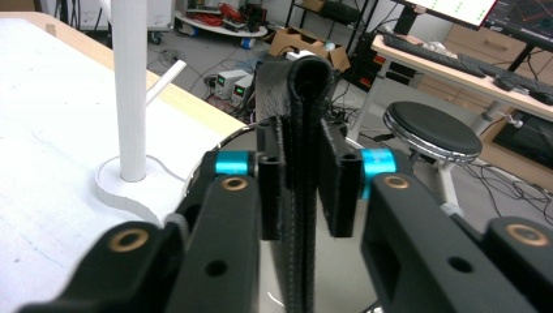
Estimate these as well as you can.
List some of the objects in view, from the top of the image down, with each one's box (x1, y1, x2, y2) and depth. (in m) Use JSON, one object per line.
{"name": "white plastic stand", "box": [95, 0, 185, 224], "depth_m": 0.238}
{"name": "wooden desk", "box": [0, 13, 243, 312], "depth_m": 0.309}
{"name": "cardboard box", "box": [269, 27, 351, 72], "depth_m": 2.276}
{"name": "black keyboard", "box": [383, 34, 485, 78], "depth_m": 1.198}
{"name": "wooden desk", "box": [348, 35, 553, 190], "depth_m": 1.938}
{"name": "black keyboard", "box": [458, 53, 553, 94], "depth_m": 1.169}
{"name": "white power supply box", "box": [215, 69, 248, 100], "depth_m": 1.678}
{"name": "white power supply box", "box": [232, 74, 253, 107], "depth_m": 1.649}
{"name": "black computer mouse", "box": [493, 76, 520, 91], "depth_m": 1.065}
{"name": "black round stool", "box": [383, 102, 483, 164], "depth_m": 0.853}

